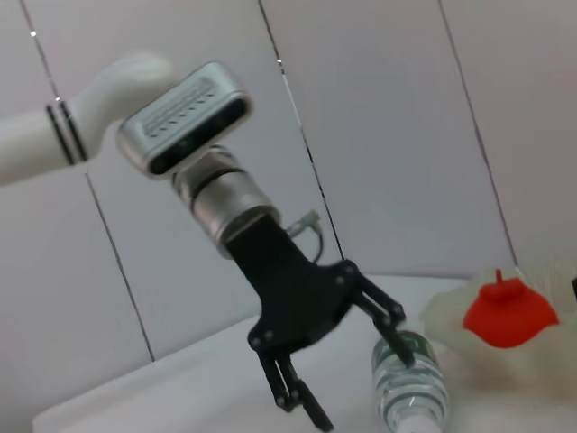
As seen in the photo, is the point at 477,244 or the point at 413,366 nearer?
the point at 413,366

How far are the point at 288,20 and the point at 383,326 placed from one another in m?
0.705

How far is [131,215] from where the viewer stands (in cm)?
91.8

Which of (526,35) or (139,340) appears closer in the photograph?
(526,35)

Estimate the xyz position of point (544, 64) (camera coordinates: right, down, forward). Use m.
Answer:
(0.279, -0.171, 0.614)

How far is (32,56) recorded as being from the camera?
86.0 cm

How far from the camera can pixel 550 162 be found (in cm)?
65.0

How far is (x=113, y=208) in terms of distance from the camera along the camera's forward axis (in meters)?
0.907

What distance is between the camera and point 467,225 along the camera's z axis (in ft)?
2.593

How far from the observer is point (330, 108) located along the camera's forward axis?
3.137 feet

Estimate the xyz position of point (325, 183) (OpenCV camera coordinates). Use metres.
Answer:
(0.060, -0.066, 1.043)

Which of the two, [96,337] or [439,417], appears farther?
[96,337]

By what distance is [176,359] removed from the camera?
87.6 cm

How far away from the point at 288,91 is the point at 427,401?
737 mm

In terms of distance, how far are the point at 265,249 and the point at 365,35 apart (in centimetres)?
52.1

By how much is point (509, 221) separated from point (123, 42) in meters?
0.666

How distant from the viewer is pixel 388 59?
0.807 metres
